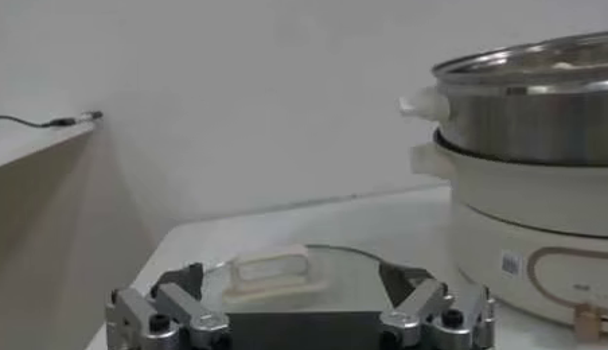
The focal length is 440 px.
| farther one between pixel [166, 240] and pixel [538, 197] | pixel [166, 240] |
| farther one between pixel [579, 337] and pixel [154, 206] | pixel [154, 206] |
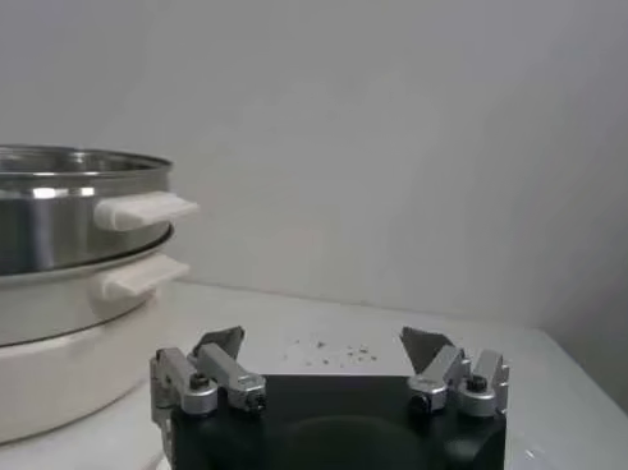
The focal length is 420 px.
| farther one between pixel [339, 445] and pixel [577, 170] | pixel [577, 170] |
